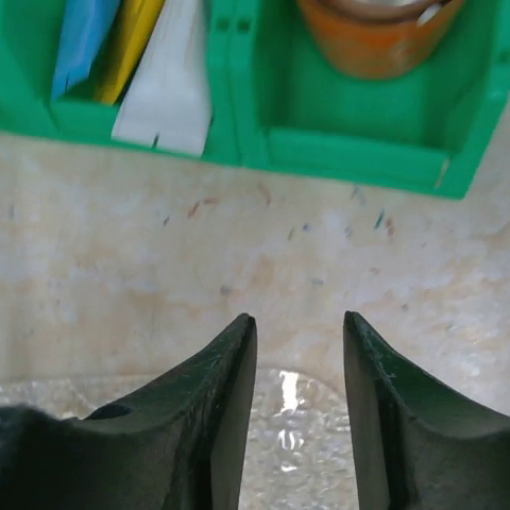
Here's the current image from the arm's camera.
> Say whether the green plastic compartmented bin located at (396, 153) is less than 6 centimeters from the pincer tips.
No.
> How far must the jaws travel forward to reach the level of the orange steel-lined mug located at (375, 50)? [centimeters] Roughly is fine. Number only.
13
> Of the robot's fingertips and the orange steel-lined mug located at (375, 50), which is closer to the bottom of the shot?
The robot's fingertips.
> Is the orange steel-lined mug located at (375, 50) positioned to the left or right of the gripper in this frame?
right
